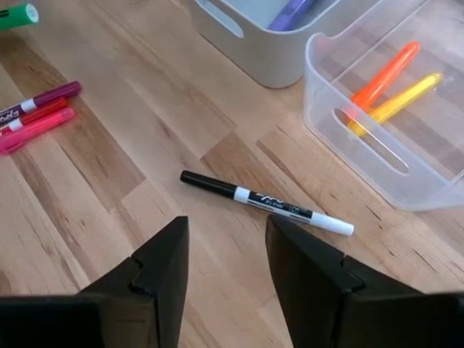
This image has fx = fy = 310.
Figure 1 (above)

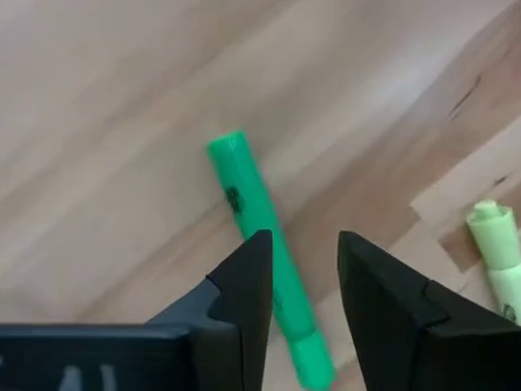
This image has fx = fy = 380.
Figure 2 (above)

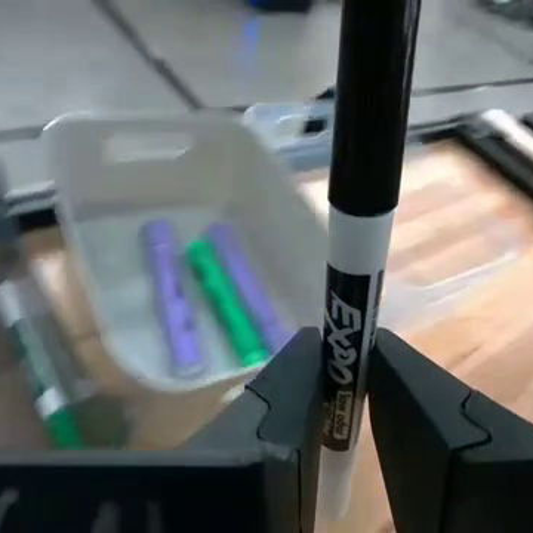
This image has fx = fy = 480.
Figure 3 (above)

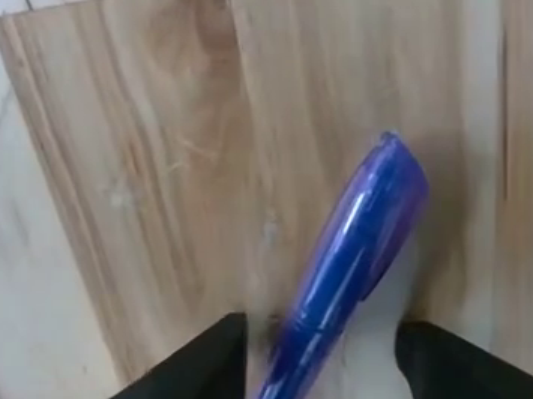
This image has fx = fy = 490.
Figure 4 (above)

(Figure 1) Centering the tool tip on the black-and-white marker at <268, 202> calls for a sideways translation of 41 millimetres right.
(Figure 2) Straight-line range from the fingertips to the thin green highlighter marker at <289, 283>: 68 millimetres.
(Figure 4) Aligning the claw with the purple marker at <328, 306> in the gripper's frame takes 4 millimetres left and 17 millimetres up.
